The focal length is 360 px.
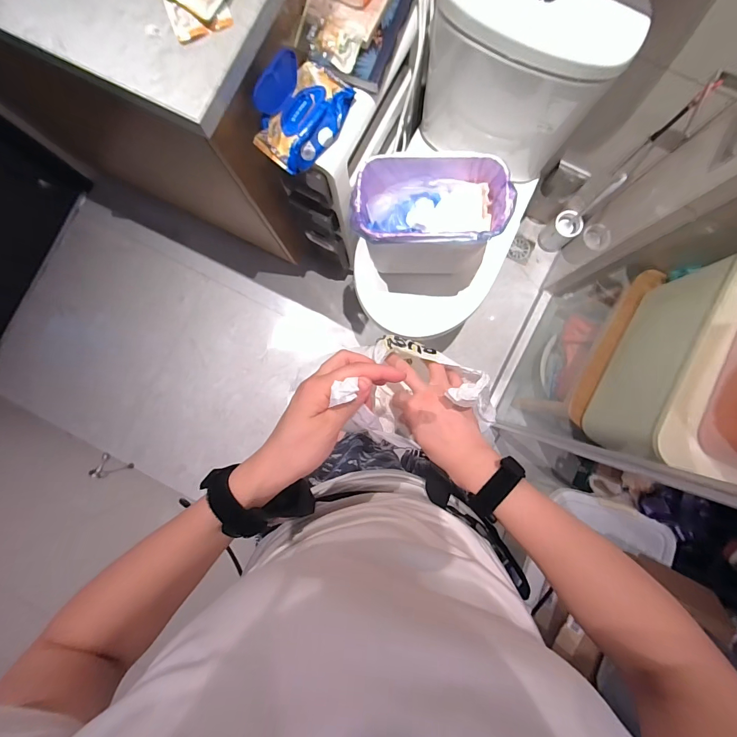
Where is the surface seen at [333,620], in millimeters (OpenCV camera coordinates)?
(-18, 128, 183)

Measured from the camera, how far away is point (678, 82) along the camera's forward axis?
0.814m

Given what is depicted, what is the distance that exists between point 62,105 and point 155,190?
0.344 m

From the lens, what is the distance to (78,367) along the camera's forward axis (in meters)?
1.451

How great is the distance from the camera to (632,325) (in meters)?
0.875

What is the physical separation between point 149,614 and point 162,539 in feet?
0.170

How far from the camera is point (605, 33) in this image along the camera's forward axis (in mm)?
615

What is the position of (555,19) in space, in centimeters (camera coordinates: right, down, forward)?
(32.3, -60.2, 62.3)

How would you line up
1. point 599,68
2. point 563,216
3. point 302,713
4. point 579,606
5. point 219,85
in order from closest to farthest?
point 302,713
point 579,606
point 219,85
point 599,68
point 563,216

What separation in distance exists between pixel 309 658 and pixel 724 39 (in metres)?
1.218

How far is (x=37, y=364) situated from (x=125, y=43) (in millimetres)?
1396

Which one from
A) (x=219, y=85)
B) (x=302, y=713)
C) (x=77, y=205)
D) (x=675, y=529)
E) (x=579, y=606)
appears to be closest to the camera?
(x=302, y=713)

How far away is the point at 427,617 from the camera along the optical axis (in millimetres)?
199

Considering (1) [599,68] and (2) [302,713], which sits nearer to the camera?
(2) [302,713]

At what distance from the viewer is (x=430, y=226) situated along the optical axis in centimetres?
72.0

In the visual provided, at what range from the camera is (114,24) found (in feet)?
1.845

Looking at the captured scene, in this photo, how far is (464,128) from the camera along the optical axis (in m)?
0.943

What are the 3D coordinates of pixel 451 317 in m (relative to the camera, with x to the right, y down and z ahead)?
(0.214, -0.132, 0.936)

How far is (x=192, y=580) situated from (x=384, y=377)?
234mm

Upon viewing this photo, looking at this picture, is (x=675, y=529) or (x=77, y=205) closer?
(x=675, y=529)

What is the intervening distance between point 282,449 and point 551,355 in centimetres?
114.3

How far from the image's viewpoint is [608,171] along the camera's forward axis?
102.5 centimetres

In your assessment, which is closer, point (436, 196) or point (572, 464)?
point (436, 196)
